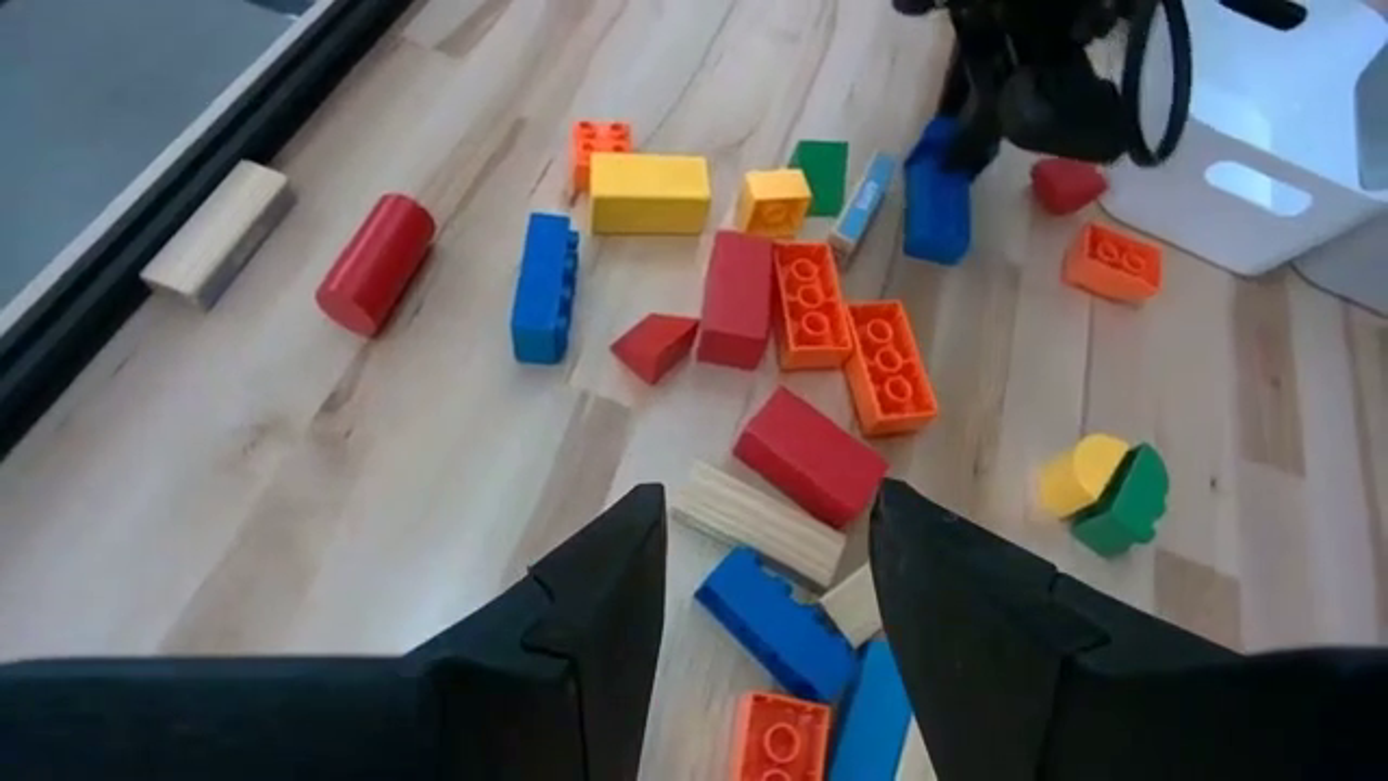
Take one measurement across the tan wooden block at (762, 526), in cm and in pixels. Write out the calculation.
Actual span ~ 7.3 cm
Endpoints: (684, 488), (836, 562)
Span in the image = sqrt((836 - 684)**2 + (562 - 488)**2) = 169 px
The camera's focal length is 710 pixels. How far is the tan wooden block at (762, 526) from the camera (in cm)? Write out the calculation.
Distance from the camera = focal length * actual span / span in the image = 710 * 7.3 / 169 = 30.7 cm
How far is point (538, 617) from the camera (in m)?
0.065
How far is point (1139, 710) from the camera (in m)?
0.049
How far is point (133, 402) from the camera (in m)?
0.296
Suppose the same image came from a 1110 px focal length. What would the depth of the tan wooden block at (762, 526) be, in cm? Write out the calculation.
Distance from the camera = focal length * actual span / span in the image = 1110 * 7.3 / 169 = 47.9 cm
